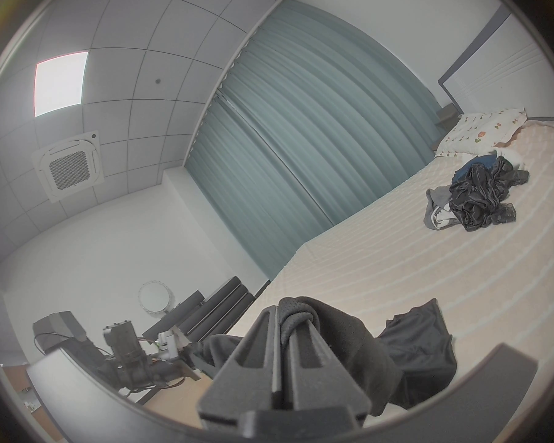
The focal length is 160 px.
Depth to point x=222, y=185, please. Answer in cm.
259 cm

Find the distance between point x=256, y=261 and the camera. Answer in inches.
113 in

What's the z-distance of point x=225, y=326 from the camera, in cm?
197 cm

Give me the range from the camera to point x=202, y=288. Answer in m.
2.39 m

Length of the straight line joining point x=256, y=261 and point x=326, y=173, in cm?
197 cm

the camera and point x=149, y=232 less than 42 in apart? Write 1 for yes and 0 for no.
0

